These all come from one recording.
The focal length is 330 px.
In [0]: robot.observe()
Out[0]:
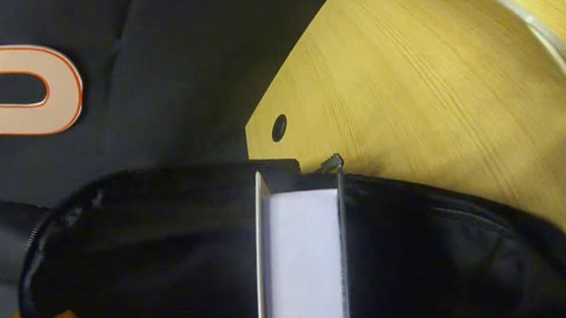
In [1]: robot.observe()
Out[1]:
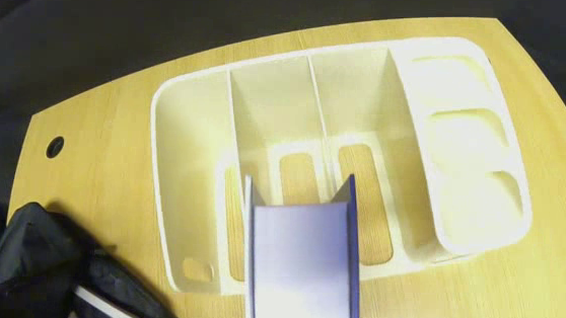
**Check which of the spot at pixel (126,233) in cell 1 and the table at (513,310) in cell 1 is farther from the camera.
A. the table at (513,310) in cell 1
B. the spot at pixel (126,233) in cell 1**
B

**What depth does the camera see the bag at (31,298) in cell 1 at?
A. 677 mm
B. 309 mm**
B

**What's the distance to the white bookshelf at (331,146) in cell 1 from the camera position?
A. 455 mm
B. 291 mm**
A

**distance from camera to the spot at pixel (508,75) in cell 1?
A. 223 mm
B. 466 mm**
B

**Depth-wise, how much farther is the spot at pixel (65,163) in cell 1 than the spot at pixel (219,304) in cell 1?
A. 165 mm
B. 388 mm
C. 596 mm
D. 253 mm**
A

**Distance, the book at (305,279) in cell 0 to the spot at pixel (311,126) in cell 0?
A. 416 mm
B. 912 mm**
A

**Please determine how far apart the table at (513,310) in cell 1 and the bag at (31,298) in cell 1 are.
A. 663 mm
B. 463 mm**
A

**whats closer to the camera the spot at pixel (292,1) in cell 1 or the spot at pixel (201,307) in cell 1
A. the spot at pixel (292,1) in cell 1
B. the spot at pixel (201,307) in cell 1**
B

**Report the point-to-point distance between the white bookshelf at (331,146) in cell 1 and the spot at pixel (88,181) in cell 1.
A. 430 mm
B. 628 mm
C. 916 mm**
A

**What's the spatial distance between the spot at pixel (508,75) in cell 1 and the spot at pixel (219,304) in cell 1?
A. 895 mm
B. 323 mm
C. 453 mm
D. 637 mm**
D

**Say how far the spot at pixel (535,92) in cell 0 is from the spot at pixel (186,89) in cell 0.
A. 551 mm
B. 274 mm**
A

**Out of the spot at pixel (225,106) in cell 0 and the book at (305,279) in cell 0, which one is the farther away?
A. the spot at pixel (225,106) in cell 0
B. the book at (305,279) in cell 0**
A

